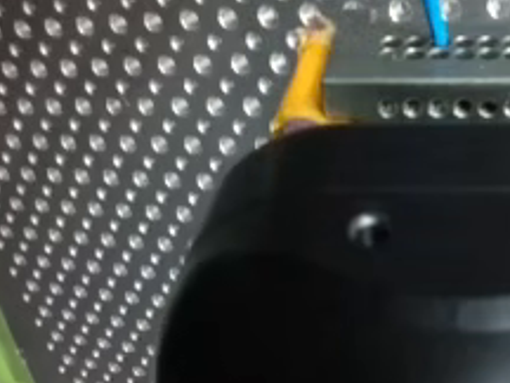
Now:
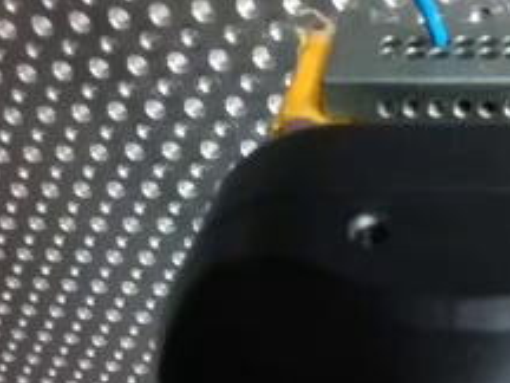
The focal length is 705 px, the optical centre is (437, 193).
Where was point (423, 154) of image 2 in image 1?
on the gripper
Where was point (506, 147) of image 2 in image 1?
on the gripper
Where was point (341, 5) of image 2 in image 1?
out of view
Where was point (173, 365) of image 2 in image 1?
on the gripper
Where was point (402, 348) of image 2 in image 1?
on the gripper
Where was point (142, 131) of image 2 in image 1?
hidden
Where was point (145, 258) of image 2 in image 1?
hidden
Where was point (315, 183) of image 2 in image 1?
on the gripper
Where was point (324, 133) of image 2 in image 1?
on the gripper
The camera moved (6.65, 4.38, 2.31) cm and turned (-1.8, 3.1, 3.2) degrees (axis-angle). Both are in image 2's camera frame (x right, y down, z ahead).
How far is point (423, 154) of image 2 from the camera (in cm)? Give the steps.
In image 1: it moves with the camera, so can't triangulate
Estimated depth ≈ 8.5 cm
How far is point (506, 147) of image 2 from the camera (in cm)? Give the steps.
In image 1: it moves with the camera, so can't triangulate
Estimated depth ≈ 8.6 cm
